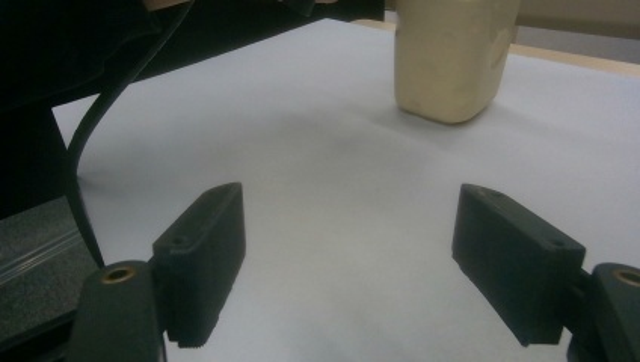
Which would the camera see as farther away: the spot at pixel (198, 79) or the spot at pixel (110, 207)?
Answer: The spot at pixel (198, 79).
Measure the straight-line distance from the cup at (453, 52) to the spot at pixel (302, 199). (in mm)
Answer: Approx. 170 mm.
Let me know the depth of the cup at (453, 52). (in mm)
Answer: Approx. 264 mm.
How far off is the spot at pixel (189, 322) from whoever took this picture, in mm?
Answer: Approx. 70 mm.
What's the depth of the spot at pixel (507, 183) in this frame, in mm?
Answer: Approx. 245 mm.
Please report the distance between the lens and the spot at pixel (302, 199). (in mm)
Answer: Approx. 256 mm.
